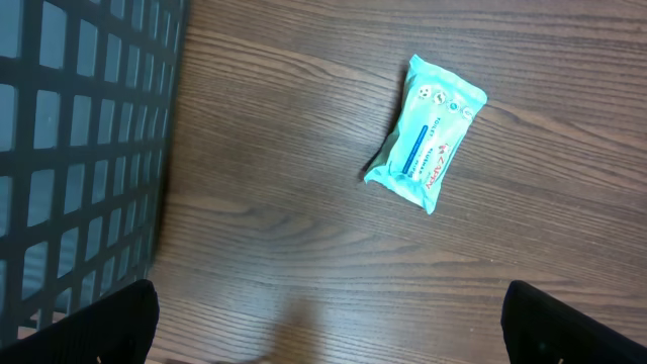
Operator: The teal packet at column 425, row 133 is how far from the basket at column 82, row 152? Report lengths in mm. Number only.
Robot: 259
Operator: Would you say the basket at column 82, row 152 or pixel column 331, row 280 is farther from the camera?
Robot: pixel column 331, row 280
Operator: what depth is the teal packet at column 425, row 133 at
Report lengths in mm. Number only.
Robot: 304
